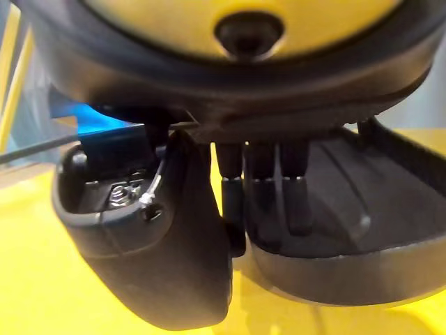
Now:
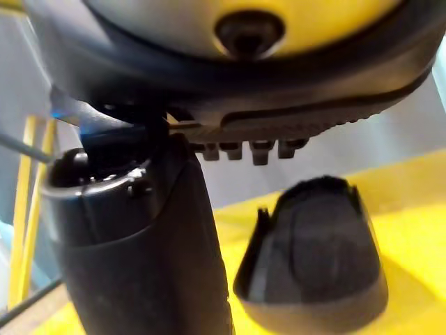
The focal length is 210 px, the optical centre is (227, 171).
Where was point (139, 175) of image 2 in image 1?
moved
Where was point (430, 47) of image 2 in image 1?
on the gripper
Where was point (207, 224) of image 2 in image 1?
on the gripper
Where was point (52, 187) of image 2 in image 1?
on the gripper
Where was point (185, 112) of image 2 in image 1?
on the gripper
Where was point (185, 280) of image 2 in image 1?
on the gripper
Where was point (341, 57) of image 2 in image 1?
on the gripper
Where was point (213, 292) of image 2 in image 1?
on the gripper
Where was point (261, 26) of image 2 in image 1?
on the gripper
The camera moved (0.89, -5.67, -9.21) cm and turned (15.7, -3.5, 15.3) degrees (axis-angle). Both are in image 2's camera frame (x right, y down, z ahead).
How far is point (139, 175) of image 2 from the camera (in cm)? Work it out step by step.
Match in image 1: it moved, so can't triangulate
Estimated depth ≈ 5.2 cm
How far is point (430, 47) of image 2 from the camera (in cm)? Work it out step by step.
Match in image 1: it moves with the camera, so can't triangulate
Estimated depth ≈ 4.9 cm
